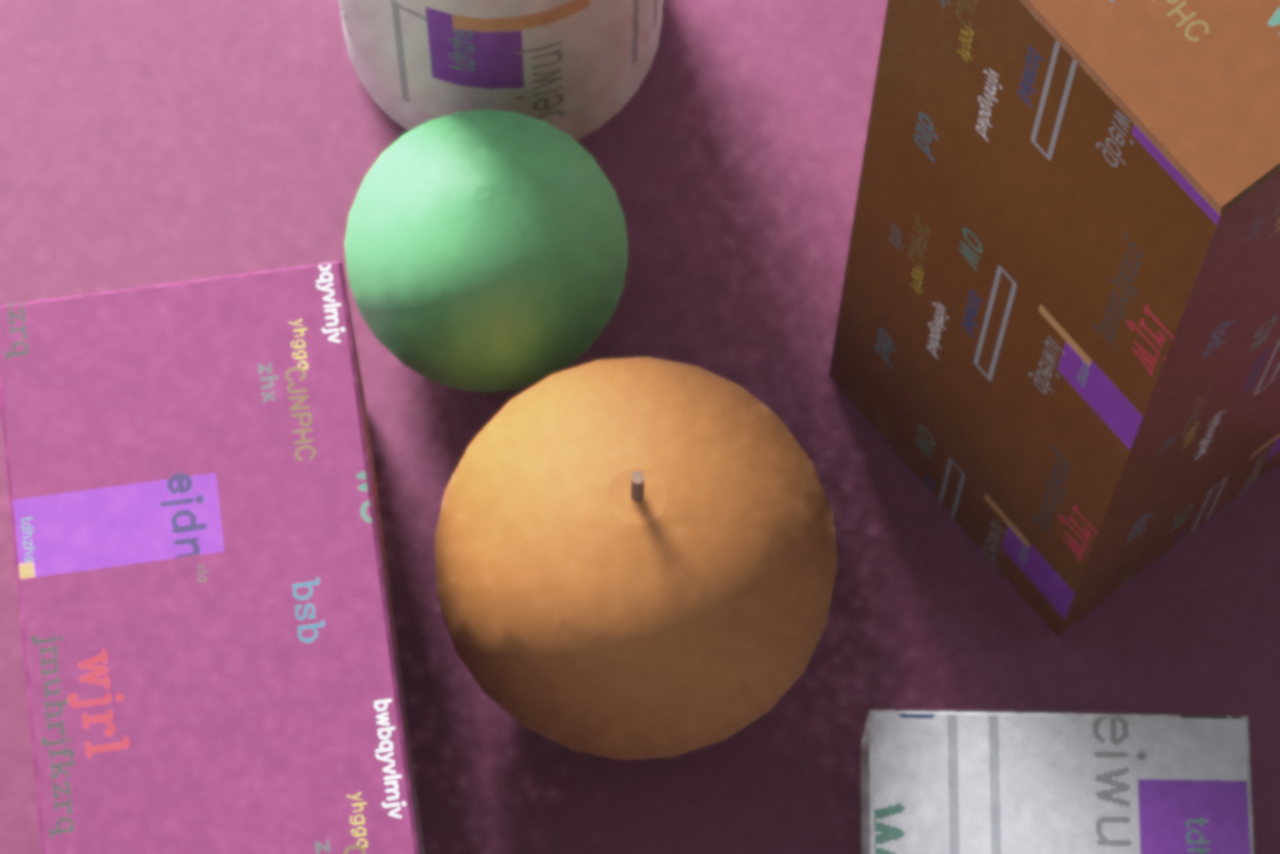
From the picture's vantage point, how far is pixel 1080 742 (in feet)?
2.31

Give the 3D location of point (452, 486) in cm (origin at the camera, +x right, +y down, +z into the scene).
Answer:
(-3.6, 1.1, 69.6)

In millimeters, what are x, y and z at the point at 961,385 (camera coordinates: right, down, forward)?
(61, -8, 690)

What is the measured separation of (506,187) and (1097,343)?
0.468 ft

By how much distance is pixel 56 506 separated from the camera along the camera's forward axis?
2.183ft

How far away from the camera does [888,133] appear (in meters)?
0.64

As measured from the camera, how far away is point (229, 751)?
0.65 meters

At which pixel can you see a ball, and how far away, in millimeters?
[486, 250], 708 millimeters

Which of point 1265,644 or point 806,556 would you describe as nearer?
point 806,556

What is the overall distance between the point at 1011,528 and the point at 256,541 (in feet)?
0.50

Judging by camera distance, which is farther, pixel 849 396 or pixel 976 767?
pixel 849 396

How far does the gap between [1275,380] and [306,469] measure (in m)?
0.18

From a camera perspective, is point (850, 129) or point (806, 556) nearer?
point (806, 556)

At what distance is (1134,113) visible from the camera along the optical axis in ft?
1.80

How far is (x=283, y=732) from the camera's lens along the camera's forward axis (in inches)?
25.61

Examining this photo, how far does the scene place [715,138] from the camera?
0.78 metres

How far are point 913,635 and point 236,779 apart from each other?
0.16 metres

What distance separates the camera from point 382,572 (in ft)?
2.17
